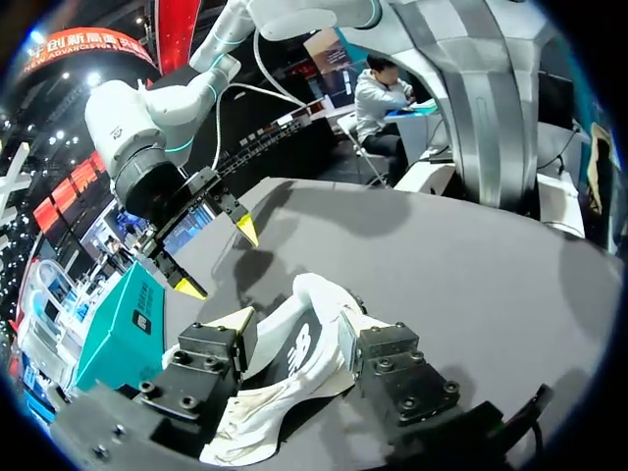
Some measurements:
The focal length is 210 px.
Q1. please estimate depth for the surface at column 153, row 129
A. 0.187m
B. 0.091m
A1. A

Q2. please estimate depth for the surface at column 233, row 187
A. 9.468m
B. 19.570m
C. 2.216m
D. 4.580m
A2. C

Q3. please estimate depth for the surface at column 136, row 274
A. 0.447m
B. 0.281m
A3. A

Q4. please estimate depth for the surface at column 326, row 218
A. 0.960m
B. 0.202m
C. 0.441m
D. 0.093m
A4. C

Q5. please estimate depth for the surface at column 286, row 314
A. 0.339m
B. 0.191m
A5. B

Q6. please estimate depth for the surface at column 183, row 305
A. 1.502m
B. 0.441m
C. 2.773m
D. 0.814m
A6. B

